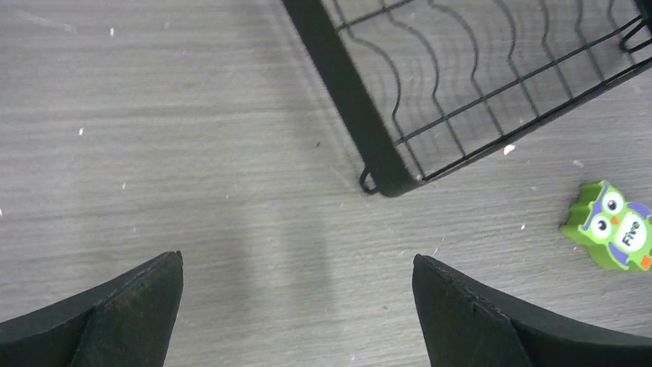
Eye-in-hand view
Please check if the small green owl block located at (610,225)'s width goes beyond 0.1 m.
No.
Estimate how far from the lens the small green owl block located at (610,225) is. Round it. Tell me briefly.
About 0.30 m from the camera.
